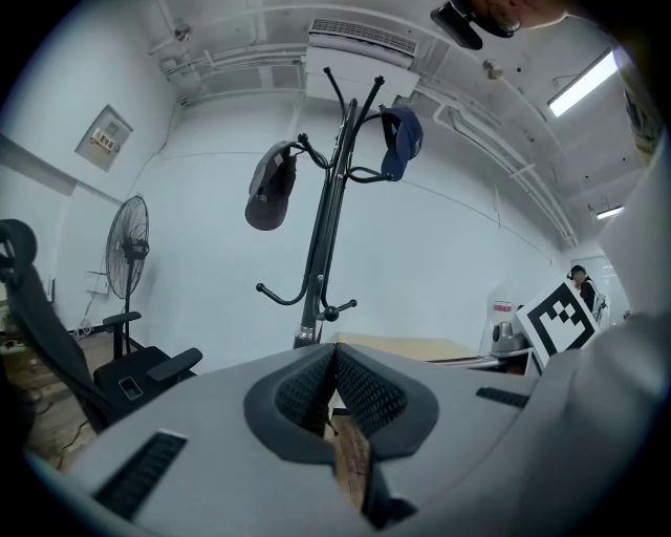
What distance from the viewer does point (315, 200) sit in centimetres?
130.8

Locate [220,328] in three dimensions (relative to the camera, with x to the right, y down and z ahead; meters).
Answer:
(-0.916, 0.499, 1.048)

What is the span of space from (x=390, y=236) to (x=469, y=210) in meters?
1.244

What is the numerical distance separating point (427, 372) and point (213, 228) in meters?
1.622

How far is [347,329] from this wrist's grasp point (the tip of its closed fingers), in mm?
1161

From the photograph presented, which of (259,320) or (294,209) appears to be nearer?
(259,320)

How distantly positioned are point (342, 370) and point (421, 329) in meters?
1.467

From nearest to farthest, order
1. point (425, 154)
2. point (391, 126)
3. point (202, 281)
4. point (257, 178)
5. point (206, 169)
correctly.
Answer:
point (257, 178) < point (391, 126) < point (202, 281) < point (206, 169) < point (425, 154)

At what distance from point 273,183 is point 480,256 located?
213.9 centimetres

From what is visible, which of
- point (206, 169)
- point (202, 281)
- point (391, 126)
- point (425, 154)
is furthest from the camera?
point (425, 154)

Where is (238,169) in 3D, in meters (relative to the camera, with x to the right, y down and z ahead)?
(-0.977, -0.961, 1.297)

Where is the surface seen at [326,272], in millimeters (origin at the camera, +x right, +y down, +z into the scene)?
(-22, 14, 347)

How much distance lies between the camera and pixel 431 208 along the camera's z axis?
1489 mm

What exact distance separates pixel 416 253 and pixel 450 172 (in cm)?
135.4

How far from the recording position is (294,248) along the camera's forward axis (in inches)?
47.96

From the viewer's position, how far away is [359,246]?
4.286 feet

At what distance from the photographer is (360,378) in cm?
7.9

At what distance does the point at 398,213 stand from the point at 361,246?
1.731 feet

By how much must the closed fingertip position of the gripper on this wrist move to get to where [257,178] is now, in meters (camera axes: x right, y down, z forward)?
(-0.216, -0.282, 0.253)

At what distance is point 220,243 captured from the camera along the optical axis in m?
1.154

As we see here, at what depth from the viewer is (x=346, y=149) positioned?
0.377 m

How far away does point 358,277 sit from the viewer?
4.140 feet

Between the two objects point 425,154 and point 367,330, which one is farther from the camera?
point 425,154

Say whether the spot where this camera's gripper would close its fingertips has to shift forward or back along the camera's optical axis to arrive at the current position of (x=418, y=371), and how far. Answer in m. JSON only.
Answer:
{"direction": "back", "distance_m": 0.045}

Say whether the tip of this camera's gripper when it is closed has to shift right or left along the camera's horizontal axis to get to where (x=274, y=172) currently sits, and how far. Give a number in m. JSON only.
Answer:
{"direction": "left", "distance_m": 0.202}

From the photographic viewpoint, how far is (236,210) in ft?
4.009

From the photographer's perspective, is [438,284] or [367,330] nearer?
[367,330]
